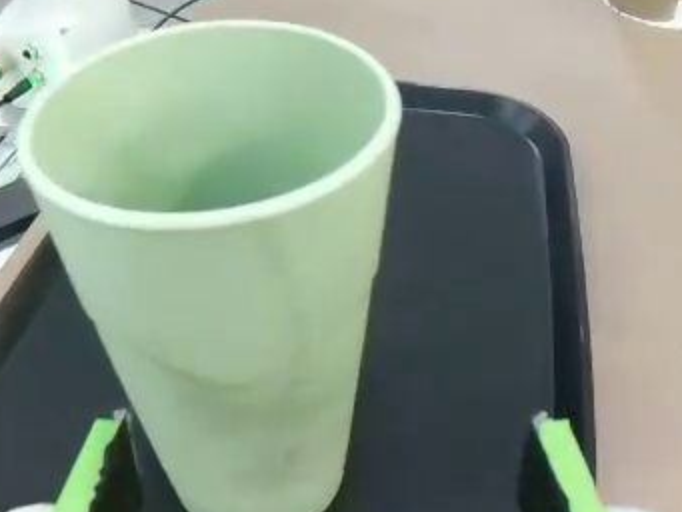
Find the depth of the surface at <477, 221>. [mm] It's about 371 mm away.
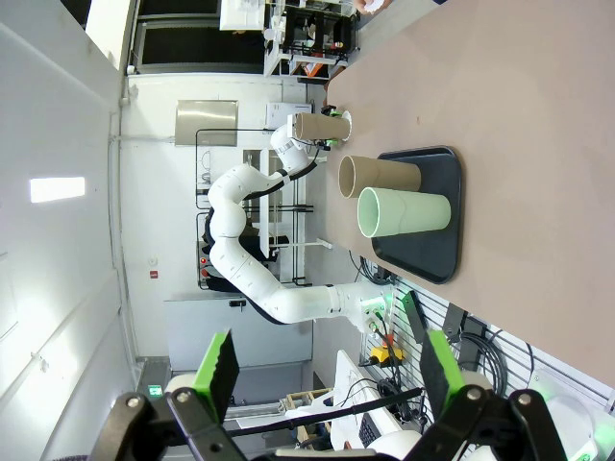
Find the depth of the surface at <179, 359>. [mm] It's about 4106 mm away.
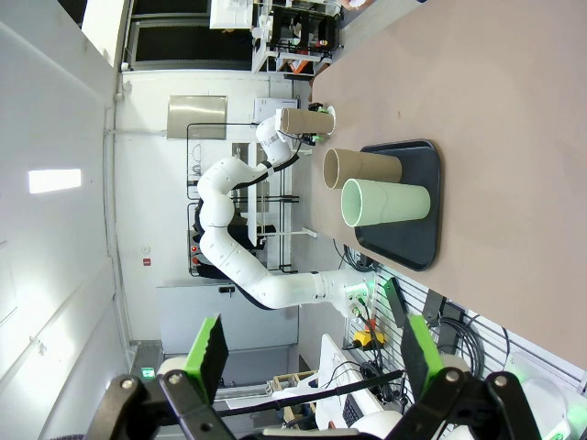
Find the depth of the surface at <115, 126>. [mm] It's about 3911 mm away.
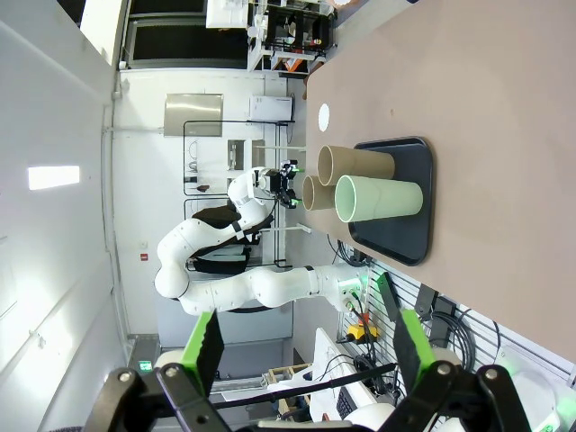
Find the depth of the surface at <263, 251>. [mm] It's about 4431 mm away.
